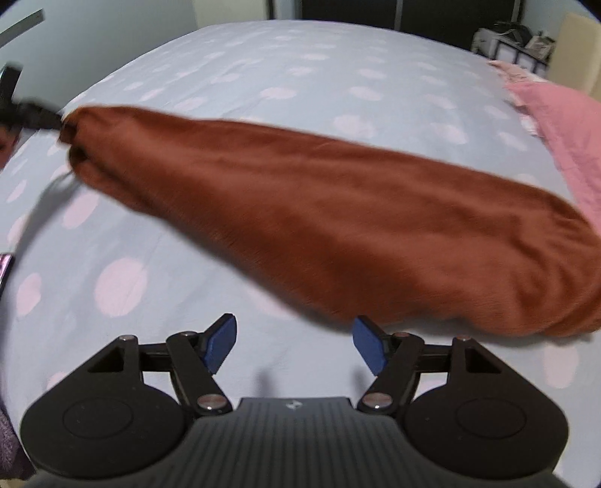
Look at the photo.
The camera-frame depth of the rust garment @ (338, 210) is 25 cm.
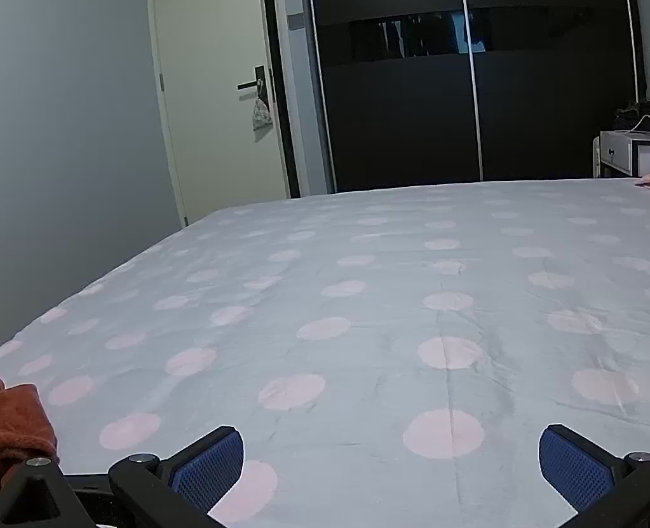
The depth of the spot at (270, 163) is 247 cm.
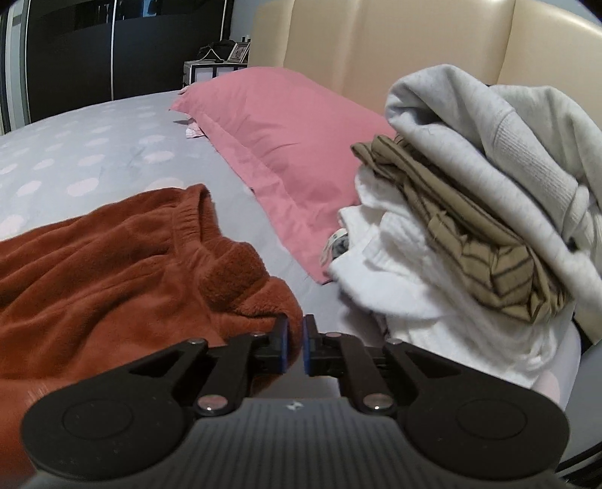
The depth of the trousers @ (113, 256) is 26 cm.
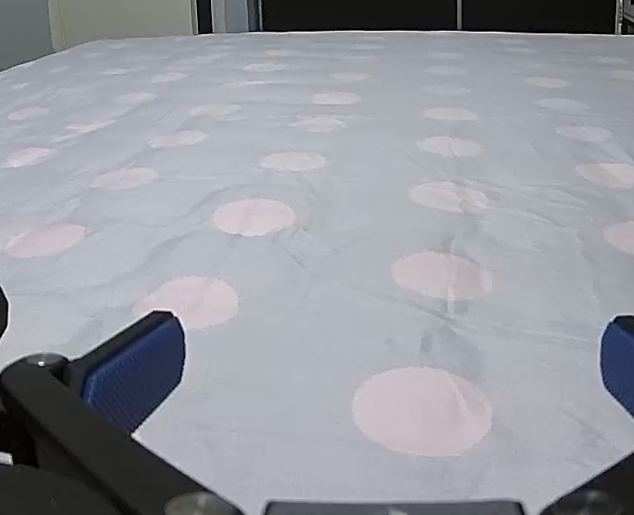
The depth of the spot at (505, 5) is 225 cm.
